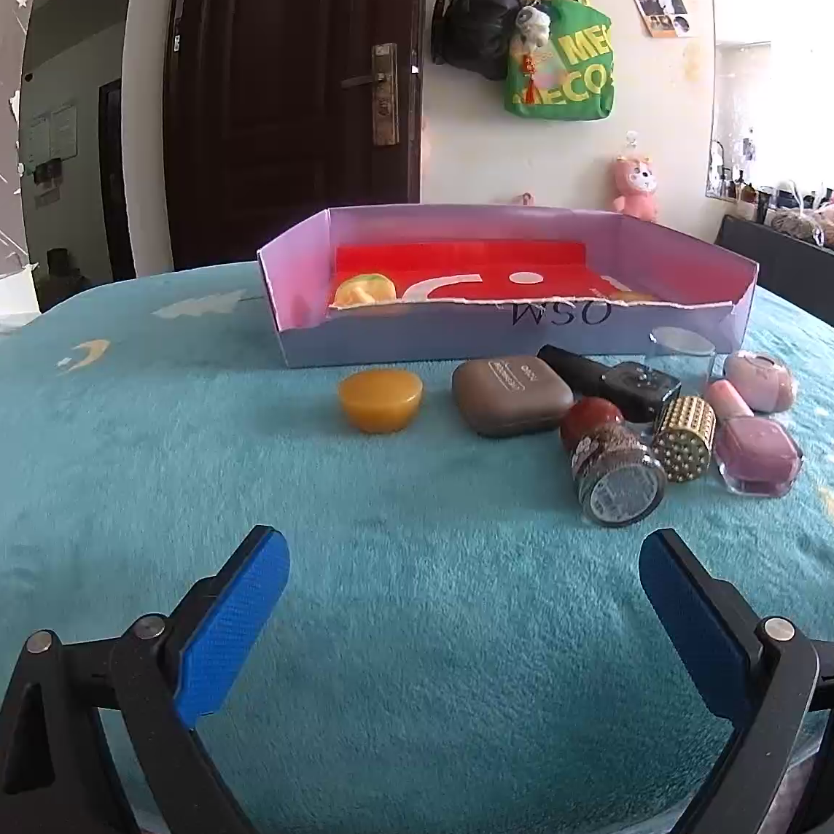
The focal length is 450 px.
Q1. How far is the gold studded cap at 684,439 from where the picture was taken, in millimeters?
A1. 156

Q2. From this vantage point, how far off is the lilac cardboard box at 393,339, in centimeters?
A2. 24

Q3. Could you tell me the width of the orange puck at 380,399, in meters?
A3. 0.04

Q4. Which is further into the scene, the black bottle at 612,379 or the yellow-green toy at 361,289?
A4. yellow-green toy

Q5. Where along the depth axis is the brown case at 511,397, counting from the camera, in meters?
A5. 0.19

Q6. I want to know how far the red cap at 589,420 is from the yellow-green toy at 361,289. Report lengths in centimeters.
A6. 16

